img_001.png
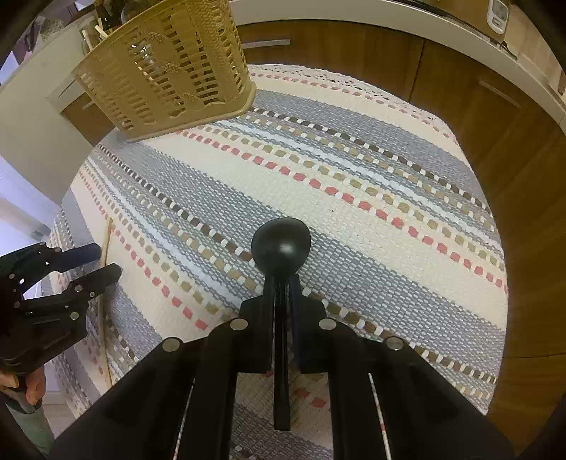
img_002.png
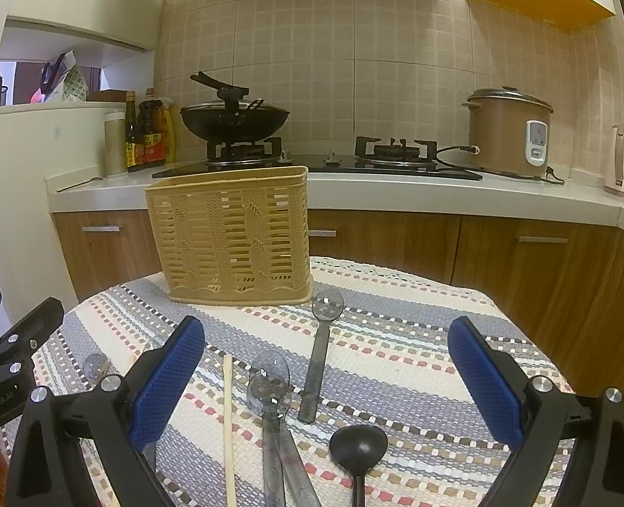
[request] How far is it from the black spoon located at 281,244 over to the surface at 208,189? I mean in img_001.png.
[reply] ~8.4cm
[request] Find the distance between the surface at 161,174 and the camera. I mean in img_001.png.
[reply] ~18.6cm
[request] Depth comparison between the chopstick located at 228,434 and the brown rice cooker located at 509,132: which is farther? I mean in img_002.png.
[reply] The brown rice cooker
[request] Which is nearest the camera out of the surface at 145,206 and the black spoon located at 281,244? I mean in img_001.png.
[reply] The black spoon located at 281,244
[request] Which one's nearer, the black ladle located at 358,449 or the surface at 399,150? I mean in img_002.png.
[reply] The black ladle located at 358,449
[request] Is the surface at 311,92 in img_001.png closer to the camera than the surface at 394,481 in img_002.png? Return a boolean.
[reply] False
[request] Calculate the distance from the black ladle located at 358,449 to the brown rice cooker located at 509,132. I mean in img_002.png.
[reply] ~80.4cm
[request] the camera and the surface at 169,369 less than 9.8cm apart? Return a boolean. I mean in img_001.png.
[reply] True
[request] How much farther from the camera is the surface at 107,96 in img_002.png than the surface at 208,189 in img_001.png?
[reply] 62.9cm
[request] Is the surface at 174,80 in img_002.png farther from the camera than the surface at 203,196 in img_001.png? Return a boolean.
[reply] True
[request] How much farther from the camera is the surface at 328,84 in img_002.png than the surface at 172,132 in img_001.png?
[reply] 72.2cm
